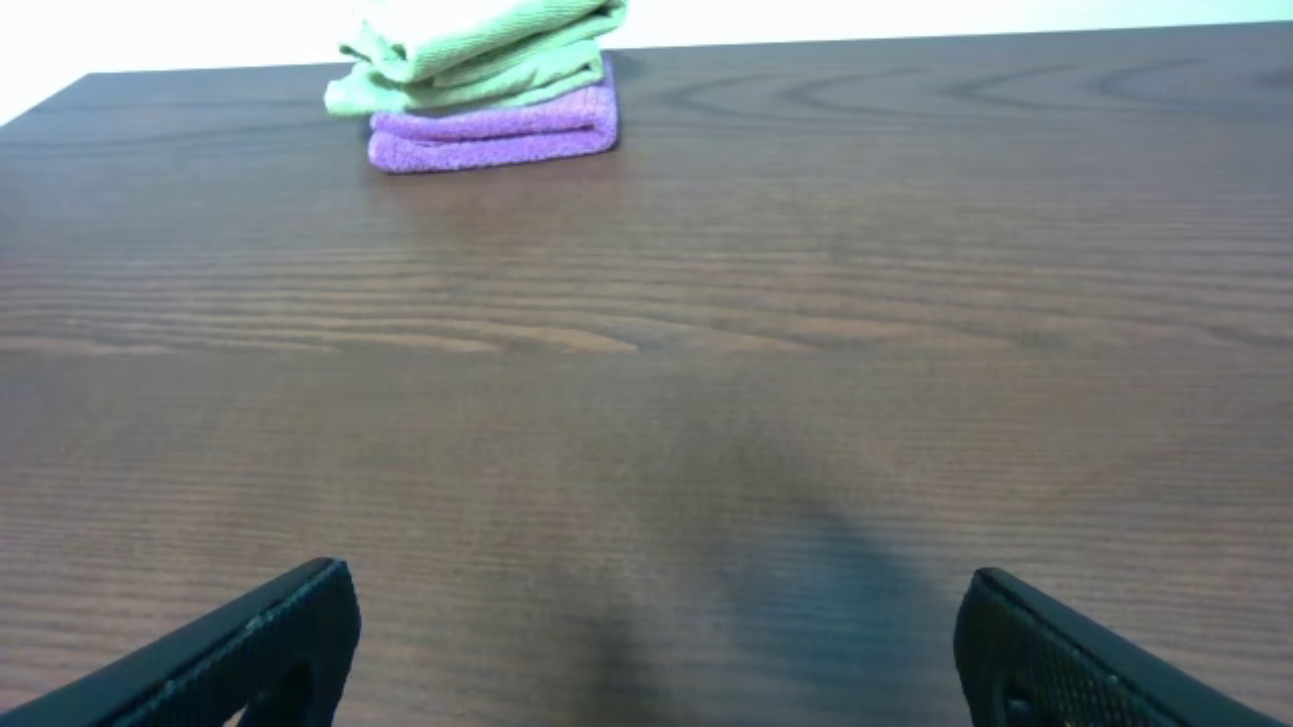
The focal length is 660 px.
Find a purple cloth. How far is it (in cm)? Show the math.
Location: (568, 128)
Opposite edges: (370, 161), (614, 103)
Apparent size = sqrt((614 - 370)^2 + (161 - 103)^2) = 251 px
True size ≈ 15.4 cm
Depth = focal length * true size / apparent size = 660 * 15.4 / 251 = 40.5 cm
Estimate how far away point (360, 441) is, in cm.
26.1
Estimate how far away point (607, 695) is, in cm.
18.8
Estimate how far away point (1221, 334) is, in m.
0.270
